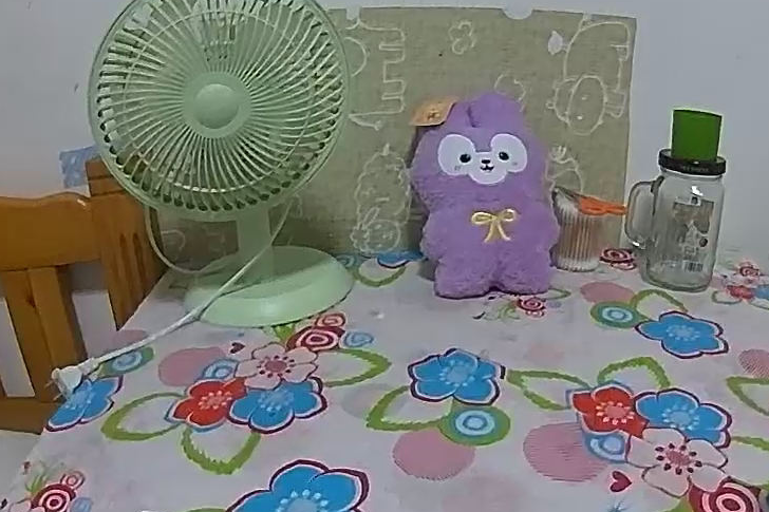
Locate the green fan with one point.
[221, 125]
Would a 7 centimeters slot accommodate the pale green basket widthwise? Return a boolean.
I don't see the pale green basket anywhere in the frame.
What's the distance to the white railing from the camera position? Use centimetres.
I can't see the white railing here.
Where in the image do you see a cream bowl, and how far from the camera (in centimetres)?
No cream bowl in view, so I can't say.
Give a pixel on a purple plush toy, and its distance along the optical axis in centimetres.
[488, 200], 62.3 centimeters
